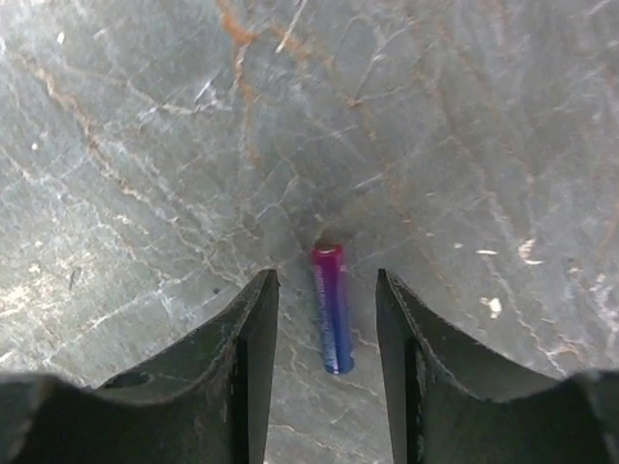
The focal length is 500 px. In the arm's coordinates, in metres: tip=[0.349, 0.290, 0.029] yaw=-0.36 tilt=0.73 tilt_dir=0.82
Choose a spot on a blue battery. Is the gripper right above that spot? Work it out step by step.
Blue battery: at (328, 256)
Going straight down, the gripper lands at: (316, 272)
Gap right in the image ~ 0.004 m
Gap up in the image ~ 0.005 m
Image right, in the arm's axes = (cos(yaw), sin(yaw)) = (cos(-0.36), sin(-0.36)) = (0.936, -0.352)
Image up, in the arm's axes = (-sin(yaw), cos(yaw)) = (0.352, 0.936)
Move = gap right * image right + gap up * image up = 0.004 * (0.936, -0.352) + 0.005 * (0.352, 0.936) = (0.006, 0.003) m
Target = tip + move = (0.349, 0.290) + (0.006, 0.003) = (0.355, 0.293) m
Distance to move = sqrt(0.006**2 + 0.003**2) = 0.007 m
Lined up (within 0.02 m)? 0.007 < 0.02, so yes
